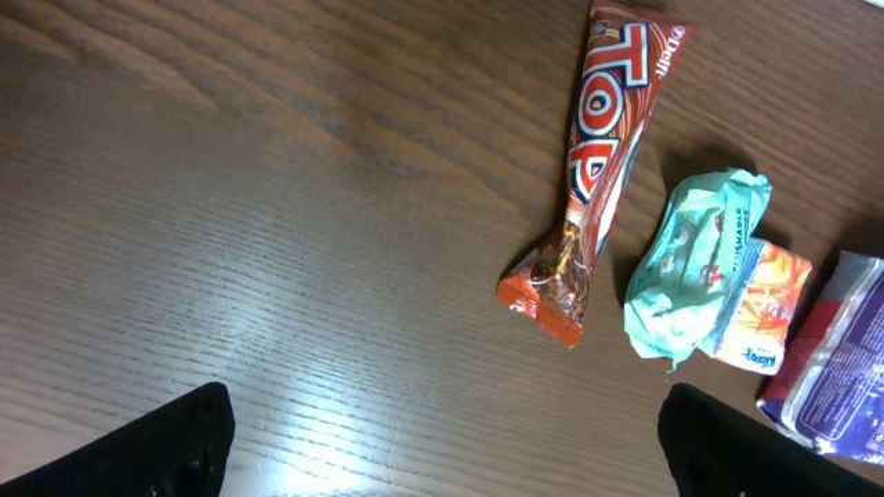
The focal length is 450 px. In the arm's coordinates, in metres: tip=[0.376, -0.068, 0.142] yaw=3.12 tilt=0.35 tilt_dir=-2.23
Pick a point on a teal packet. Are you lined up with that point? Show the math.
Teal packet: at (683, 280)
Going straight down, the gripper lands at: (382, 262)
Gap right in the picture ≈ 0.160 m
Gap up in the picture ≈ -0.008 m
Picture right, in the arm's axes = (cos(yaw), sin(yaw)) = (cos(3.12), sin(3.12)) = (-1.000, 0.022)
Picture up, in the arm's axes = (-sin(yaw), cos(yaw)) = (-0.022, -1.000)
Move = gap right × picture right + gap up × picture up = 0.160 × (-1.000, 0.022) + (-0.008) × (-0.022, -1.000) = (-0.160, 0.012) m
New position = tip + move = (0.376, -0.068) + (-0.160, 0.012) = (0.216, -0.056) m
Distance to move = √((-0.160)² + 0.012²) = 0.160 m
Lined up (within 0.02 m)? 0.160 ≥ 0.02, so no
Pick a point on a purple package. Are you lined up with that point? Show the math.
Purple package: at (821, 401)
Going straight down, the gripper lands at: (382, 262)
Gap right in the picture ≈ 0.259 m
Gap up in the picture ≈ -0.084 m
Picture right, in the arm's axes = (cos(yaw), sin(yaw)) = (cos(3.12), sin(3.12)) = (-1.000, 0.022)
Picture up, in the arm's axes = (-sin(yaw), cos(yaw)) = (-0.022, -1.000)
Move = gap right × picture right + gap up × picture up = 0.259 × (-1.000, 0.022) + (-0.084) × (-0.022, -1.000) = (-0.257, 0.090) m
New position = tip + move = (0.376, -0.068) + (-0.257, 0.090) = (0.119, 0.022) m
Distance to move = √((-0.257)² + 0.090²) = 0.272 m
Lined up (within 0.02 m)? 0.272 ≥ 0.02, so no
